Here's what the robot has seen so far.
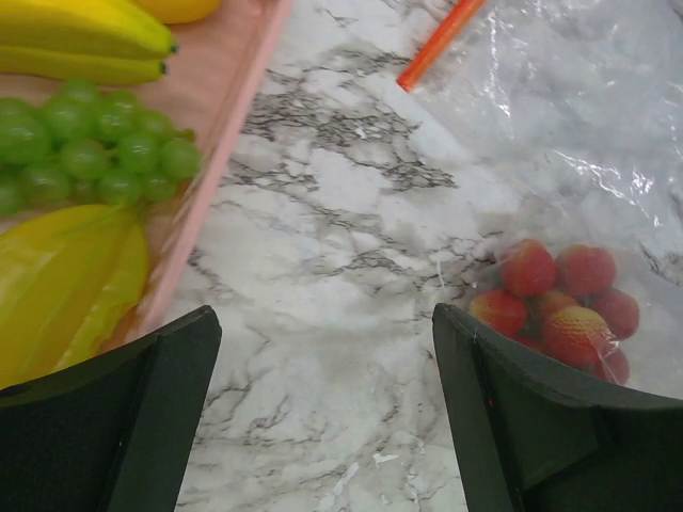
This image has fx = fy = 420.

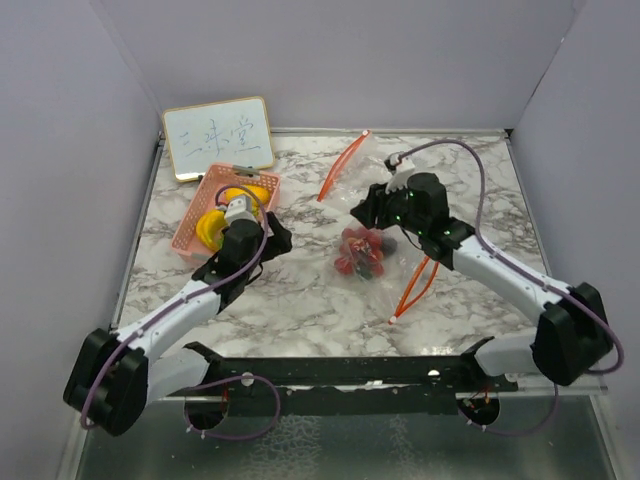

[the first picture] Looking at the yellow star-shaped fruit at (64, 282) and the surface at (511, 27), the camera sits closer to the yellow star-shaped fruit at (64, 282).
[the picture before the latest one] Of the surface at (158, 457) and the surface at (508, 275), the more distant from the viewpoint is the surface at (508, 275).
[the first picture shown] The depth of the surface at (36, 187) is 17 cm.
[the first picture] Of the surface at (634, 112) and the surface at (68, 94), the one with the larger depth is the surface at (634, 112).
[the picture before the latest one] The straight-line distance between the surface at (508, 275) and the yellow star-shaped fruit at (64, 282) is 26 cm.
